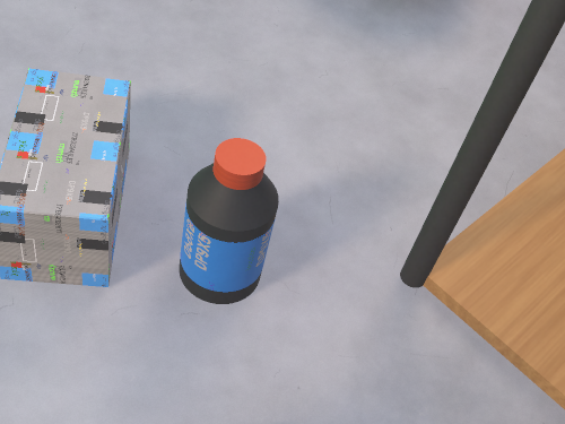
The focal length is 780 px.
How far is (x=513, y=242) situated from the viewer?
0.596 meters

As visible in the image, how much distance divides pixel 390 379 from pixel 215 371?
0.381 ft

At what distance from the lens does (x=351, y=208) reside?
60.6 cm

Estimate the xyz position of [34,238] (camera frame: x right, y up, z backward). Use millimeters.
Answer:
(-150, -16, -482)

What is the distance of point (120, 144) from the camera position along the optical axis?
511 millimetres

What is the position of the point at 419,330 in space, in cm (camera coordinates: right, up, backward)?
(9.7, -8.4, -54.2)

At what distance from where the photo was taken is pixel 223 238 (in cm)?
47.5

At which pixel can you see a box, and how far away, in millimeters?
[62, 180], 483 millimeters

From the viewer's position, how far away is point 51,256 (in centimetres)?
49.6

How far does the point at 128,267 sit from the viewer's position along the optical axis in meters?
0.537

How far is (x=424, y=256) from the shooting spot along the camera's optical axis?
0.538 m

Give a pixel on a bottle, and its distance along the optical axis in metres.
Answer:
(227, 224), 0.468 metres

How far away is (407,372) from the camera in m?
0.519
